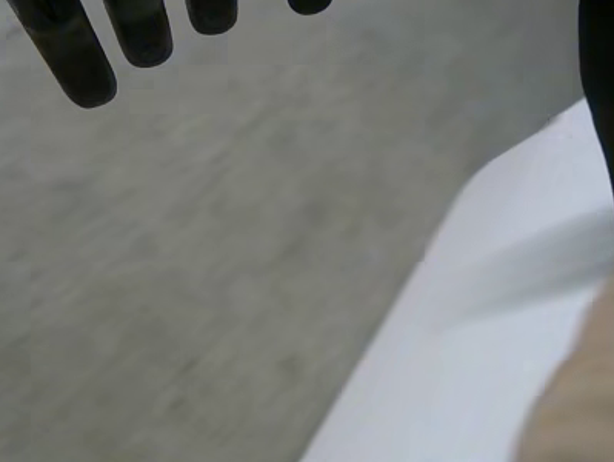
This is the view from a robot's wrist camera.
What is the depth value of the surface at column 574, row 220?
21.5 inches.
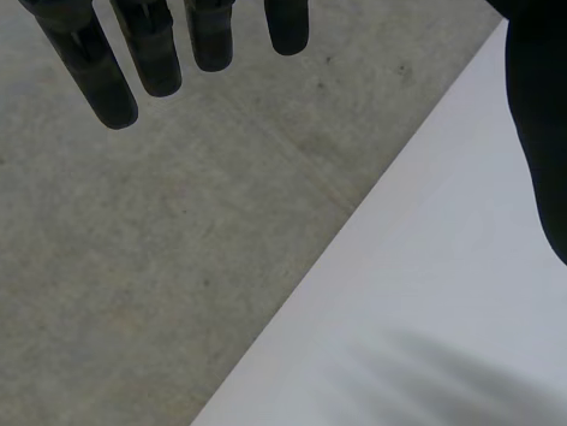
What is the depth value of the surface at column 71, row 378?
22.5 inches.
